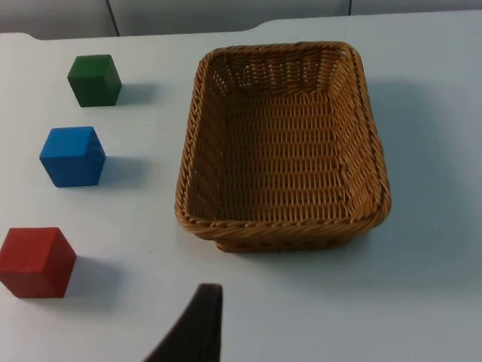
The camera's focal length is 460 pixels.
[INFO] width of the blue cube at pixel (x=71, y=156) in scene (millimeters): 76
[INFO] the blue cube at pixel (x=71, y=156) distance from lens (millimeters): 507
